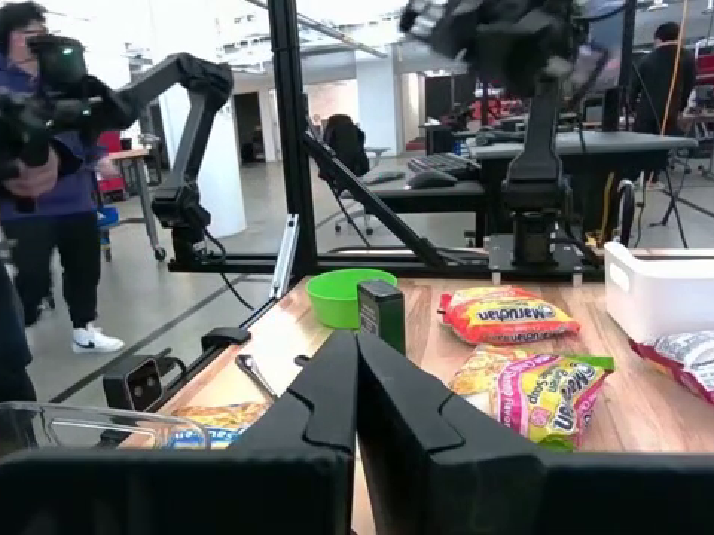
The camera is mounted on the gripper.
How much deeper does the spot at pixel x=213, y=193 sit in the image than the spot at pixel x=555, y=397? A rough figure will do.
3.3 metres.
Which one's further back, the spot at pixel x=57, y=363 or the spot at pixel x=246, y=130?
The spot at pixel x=246, y=130.
Is the camera closer to the spot at pixel x=525, y=299 than to the spot at pixel x=122, y=52?
Yes.
What's the z-distance of the spot at pixel x=604, y=211 from the camera? A rough figure will do.
1.3 metres.
